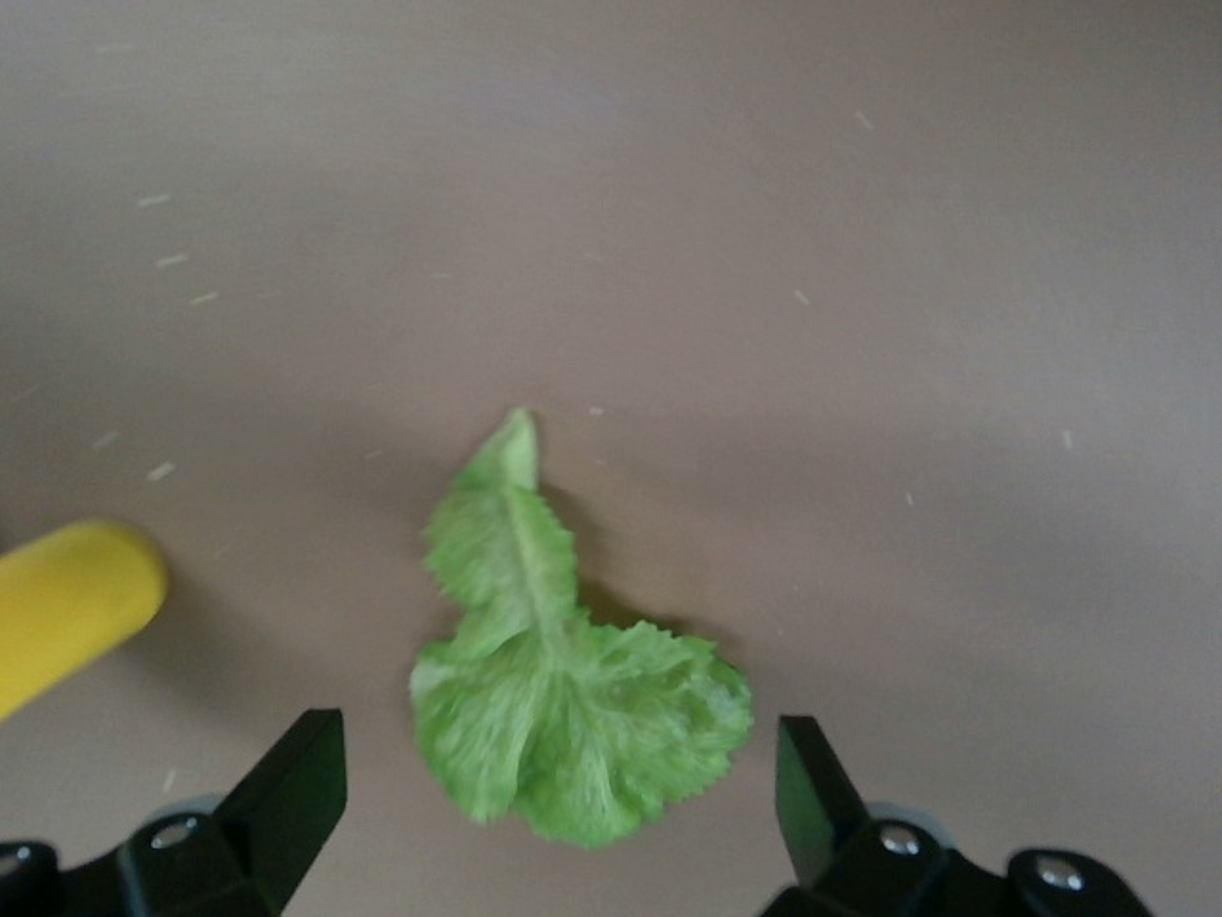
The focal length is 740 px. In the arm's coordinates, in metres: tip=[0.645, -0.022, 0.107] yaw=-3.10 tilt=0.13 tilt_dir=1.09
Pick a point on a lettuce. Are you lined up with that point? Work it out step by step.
Lettuce: at (562, 721)
Where the gripper would land: (602, 557)
Gap right in the image ≈ -0.017 m
Gap up in the image ≈ -0.063 m
Image right, in the arm's axes = (cos(yaw), sin(yaw)) = (cos(-3.10), sin(-3.10)) = (-0.999, -0.042)
Image up, in the arm's axes = (-sin(yaw), cos(yaw)) = (0.042, -0.999)
Move = gap right × image right + gap up × image up = -0.017 × (-0.999, -0.042) + (-0.063) × (0.042, -0.999) = (0.014, 0.064) m
Goal = tip + move = (0.645, -0.022) + (0.014, 0.064) = (0.659, 0.042) m
Length of the move = √(0.014² + 0.064²) = 0.066 m
Lined up (within 0.02 m)? 0.066 ≥ 0.02, so no
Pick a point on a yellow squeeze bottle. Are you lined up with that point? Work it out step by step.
Yellow squeeze bottle: at (83, 587)
Where the gripper would land: (602, 557)
Gap right in the image ≈ -0.171 m
Gap up in the image ≈ 0.001 m
Image right, in the arm's axes = (cos(yaw), sin(yaw)) = (cos(-3.10), sin(-3.10)) = (-0.999, -0.042)
Image up, in the arm's axes = (-sin(yaw), cos(yaw)) = (0.042, -0.999)
Move = gap right × image right + gap up × image up = -0.171 × (-0.999, -0.042) + 0.001 × (0.042, -0.999) = (0.171, 0.006) m
Goal = tip + move = (0.645, -0.022) + (0.171, 0.006) = (0.816, -0.016) m
Length of the move = √(0.171² + 0.006²) = 0.171 m
Lined up (within 0.02 m)? 0.171 ≥ 0.02, so no
